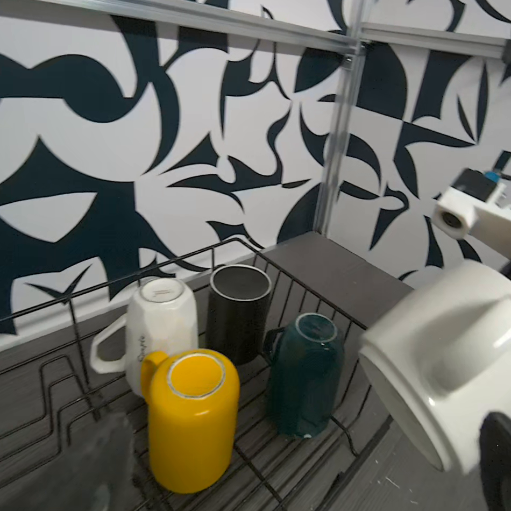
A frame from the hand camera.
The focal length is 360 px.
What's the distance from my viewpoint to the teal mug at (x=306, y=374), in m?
0.372 m
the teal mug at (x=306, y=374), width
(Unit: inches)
3.0 in
